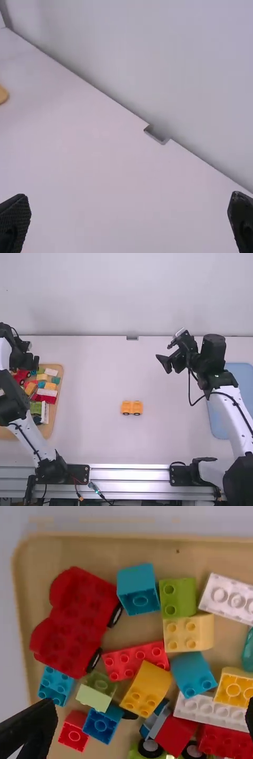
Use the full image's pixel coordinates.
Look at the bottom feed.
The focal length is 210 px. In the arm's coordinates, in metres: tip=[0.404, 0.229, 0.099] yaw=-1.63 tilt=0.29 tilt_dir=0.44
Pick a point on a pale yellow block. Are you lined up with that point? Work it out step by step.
Pale yellow block: pixel (189, 633)
Where the gripper would land: (166, 650)
Offset right in the image: about 0.020 m
Offset up in the image: about 0.017 m
Image right, in the arm's axes = (cos(yaw), sin(yaw)) = (cos(-1.63), sin(-1.63)) = (-0.059, -0.998)
Image up, in the arm's axes = (-sin(yaw), cos(yaw)) = (0.998, -0.059)
Move = offset right * image right + offset up * image up = 0.020 * (-0.059, -0.998) + 0.017 * (0.998, -0.059) = (0.016, -0.021) m
New position = tip + move = (0.404, 0.229) + (0.016, -0.021) = (0.420, 0.208) m
Distance to move = sqrt(0.016^2 + (-0.021)^2) = 0.026 m
Lined up (within 0.02 m)? 0.026 >= 0.02, so no
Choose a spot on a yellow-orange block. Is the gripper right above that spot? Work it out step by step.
Yellow-orange block: pixel (147, 687)
Where the gripper would land: (166, 650)
Offset right in the image: about -0.017 m
Offset up in the image: about -0.033 m
Image right, in the arm's axes = (cos(yaw), sin(yaw)) = (cos(-1.63), sin(-1.63)) = (-0.059, -0.998)
Image up, in the arm's axes = (-sin(yaw), cos(yaw)) = (0.998, -0.059)
Move = offset right * image right + offset up * image up = -0.017 * (-0.059, -0.998) + (-0.033) * (0.998, -0.059) = (-0.032, 0.019) m
New position = tip + move = (0.404, 0.229) + (-0.032, 0.019) = (0.372, 0.248) m
Distance to move = sqrt((-0.032)^2 + 0.019^2) = 0.037 m
Lined up (within 0.02 m)? 0.037 >= 0.02, so no
